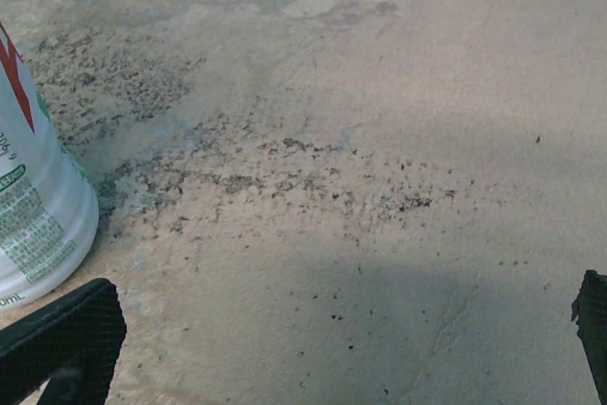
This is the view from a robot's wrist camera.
the white bottle at (6, 181) distance along gripper axis: 4.4 cm
required lateral move for the white bottle at (6, 181): left
